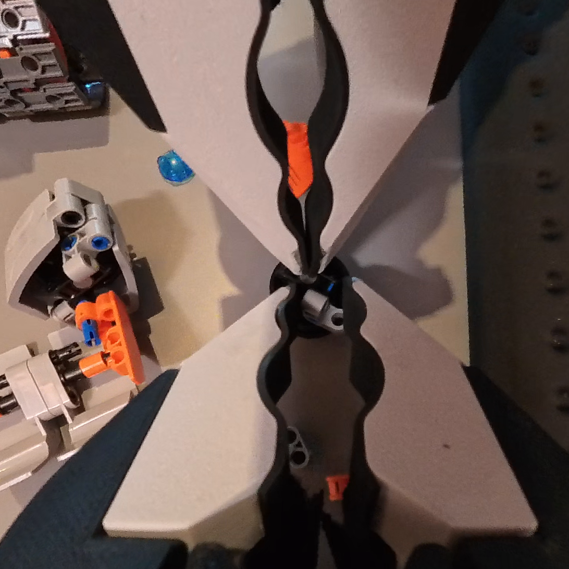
Operator: How far off is point 44,277 from whoever took this picture, in cm? Round it. Spell it out.
Robot: Fifteen centimetres
Operator: Work out how far point 454,305 is from the camera's viewpoint. Answer in cm. Round it. Spell it out.
Robot: Seventeen centimetres
Operator: Which object, point 20,339 or point 567,404, has more distance to the camera?
Robot: Point 20,339
Operator: Can you estimate how far point 44,277 is from point 485,462, in cm? Round it. Spell it out.
Robot: Fifteen centimetres
Operator: Find how much deeper point 331,266 is than point 137,105 in this image. Answer in cm. Round it. Spell it out.
Robot: Seven centimetres
